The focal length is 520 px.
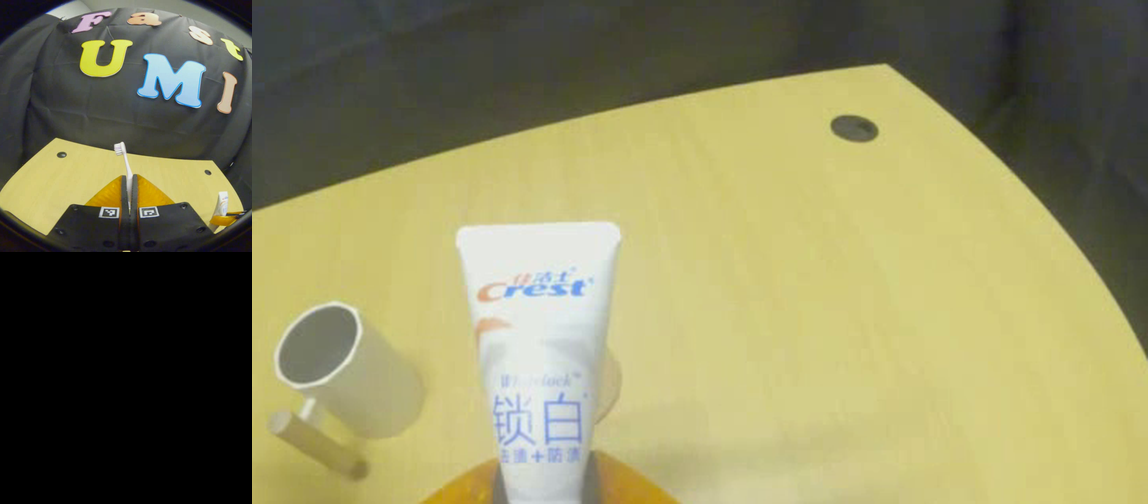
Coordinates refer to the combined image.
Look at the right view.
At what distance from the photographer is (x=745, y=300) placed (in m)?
0.370

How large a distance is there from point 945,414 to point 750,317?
161 millimetres

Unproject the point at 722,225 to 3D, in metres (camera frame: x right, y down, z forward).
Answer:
(0.019, -0.024, 0.426)

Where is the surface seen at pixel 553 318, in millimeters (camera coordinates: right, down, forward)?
(-32, 17, 110)

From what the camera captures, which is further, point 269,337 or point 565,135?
point 565,135

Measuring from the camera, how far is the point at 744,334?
350mm

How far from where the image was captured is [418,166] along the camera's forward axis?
531 mm

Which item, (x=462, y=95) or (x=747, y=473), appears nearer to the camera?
(x=747, y=473)

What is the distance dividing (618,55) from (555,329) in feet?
1.797

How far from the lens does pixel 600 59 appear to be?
57.1 centimetres

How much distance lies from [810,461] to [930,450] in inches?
3.20

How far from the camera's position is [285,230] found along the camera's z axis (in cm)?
46.3

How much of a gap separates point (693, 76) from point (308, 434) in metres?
0.592

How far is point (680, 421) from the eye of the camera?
0.303 metres

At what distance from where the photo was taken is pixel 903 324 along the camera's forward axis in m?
0.350

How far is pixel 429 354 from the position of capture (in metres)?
0.339

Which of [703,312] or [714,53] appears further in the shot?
[714,53]

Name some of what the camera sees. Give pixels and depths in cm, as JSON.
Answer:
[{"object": "cup", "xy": [350, 374], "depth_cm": 23.8}, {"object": "toothpaste", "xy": [539, 359], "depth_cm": 10.8}, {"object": "desktop", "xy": [877, 343], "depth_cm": 33.9}]
